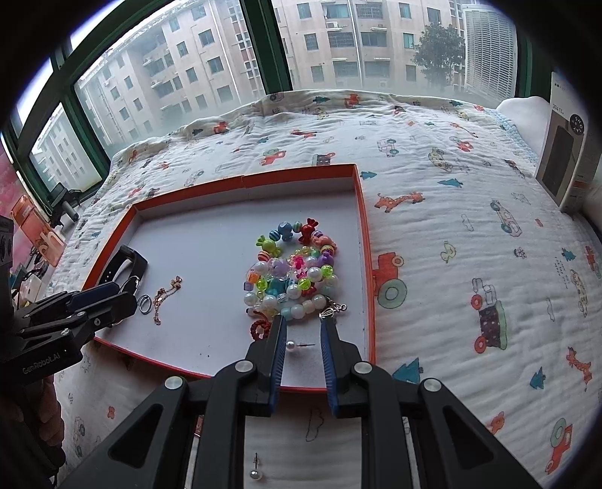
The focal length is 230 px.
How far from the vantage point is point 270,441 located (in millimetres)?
102

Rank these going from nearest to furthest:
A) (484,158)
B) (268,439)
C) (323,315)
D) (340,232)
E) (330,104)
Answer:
(268,439) → (323,315) → (340,232) → (484,158) → (330,104)

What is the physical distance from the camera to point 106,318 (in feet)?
0.382

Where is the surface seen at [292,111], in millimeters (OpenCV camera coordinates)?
(-18, -283, 375)

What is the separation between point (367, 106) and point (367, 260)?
1.232 feet

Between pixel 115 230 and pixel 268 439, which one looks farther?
pixel 115 230

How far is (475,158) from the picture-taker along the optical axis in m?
0.224

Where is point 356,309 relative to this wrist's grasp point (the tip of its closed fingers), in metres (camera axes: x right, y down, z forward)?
(0.034, -0.005, 0.016)

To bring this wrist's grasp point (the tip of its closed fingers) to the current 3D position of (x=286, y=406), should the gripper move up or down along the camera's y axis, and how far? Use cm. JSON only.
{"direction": "down", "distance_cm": 4.8}

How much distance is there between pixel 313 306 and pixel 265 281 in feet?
0.123

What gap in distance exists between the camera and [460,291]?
135 mm

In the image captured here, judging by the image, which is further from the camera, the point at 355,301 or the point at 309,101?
the point at 309,101

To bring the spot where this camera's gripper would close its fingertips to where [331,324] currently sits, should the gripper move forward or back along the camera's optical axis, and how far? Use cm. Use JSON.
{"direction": "back", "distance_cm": 1.9}

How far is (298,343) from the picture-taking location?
138 mm

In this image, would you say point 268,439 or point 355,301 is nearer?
point 268,439

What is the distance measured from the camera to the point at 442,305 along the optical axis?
133mm

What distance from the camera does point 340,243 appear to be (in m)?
0.180

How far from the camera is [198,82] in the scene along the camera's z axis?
366 millimetres

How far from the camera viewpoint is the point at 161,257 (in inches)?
8.47

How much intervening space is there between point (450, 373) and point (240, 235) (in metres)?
0.200

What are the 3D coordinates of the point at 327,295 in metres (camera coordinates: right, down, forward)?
(0.016, 0.023, 0.150)

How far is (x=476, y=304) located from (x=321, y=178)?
0.175 metres

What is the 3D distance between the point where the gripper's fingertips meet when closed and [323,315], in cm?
1.9

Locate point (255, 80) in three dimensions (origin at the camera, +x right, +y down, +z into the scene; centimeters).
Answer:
(-9.9, -37.9, 37.1)

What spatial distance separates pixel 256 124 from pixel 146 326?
0.372m

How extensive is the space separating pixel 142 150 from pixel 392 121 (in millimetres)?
574

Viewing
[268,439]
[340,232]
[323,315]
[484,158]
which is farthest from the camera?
[484,158]
